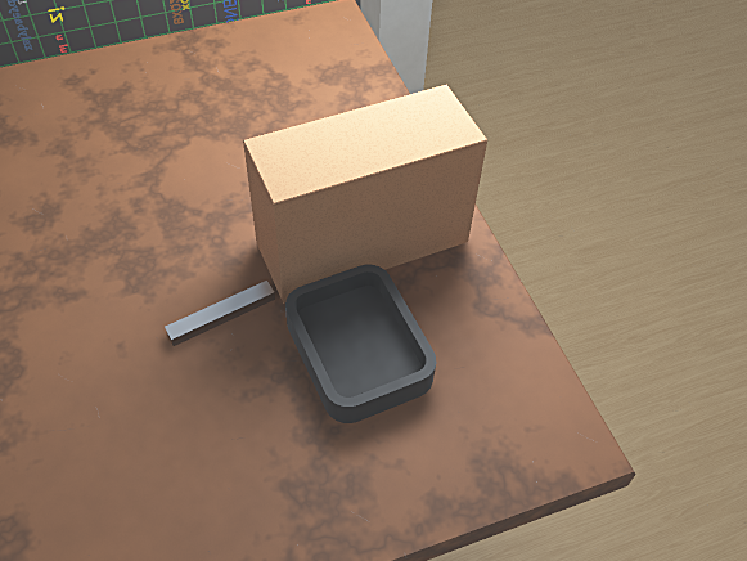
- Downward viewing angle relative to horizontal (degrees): 54°
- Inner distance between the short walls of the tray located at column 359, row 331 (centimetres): 12 cm
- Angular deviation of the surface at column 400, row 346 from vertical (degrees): 89°
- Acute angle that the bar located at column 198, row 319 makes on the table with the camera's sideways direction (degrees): 31°
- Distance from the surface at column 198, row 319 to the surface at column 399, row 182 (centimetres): 23 cm
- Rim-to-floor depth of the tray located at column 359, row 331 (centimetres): 2 cm
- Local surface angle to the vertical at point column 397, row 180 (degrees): 0°
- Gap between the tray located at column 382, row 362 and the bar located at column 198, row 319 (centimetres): 2 cm
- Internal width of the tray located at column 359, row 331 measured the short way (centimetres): 9 cm
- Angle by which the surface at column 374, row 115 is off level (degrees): 0°
